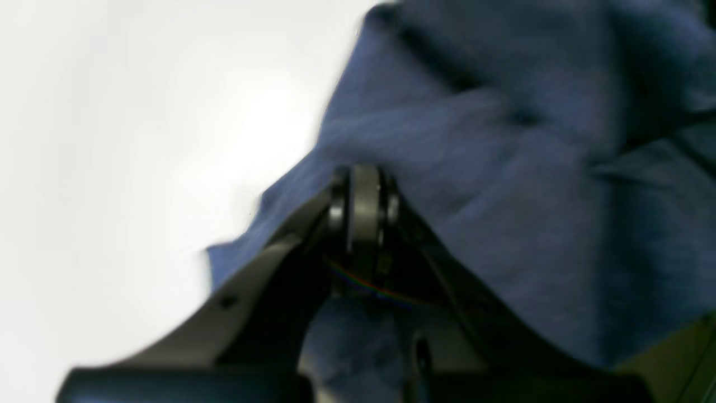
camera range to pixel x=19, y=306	0.13 m
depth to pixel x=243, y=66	0.14 m
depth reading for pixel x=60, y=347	0.13 m
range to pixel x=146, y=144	0.13 m
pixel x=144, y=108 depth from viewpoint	0.13 m
